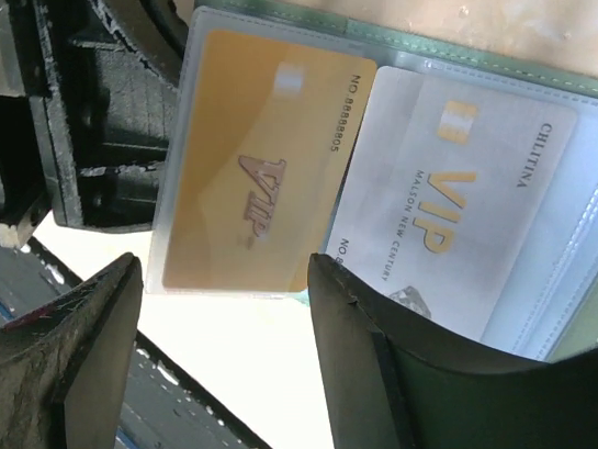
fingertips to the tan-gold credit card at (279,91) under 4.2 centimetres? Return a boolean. false
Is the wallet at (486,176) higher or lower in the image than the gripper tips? In the image, the wallet at (486,176) appears higher than the gripper tips.
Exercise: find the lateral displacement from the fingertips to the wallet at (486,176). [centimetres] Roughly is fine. 8 centimetres right to line up with the wallet at (486,176).
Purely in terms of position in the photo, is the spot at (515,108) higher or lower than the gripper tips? In the photo, the spot at (515,108) appears higher than the gripper tips.
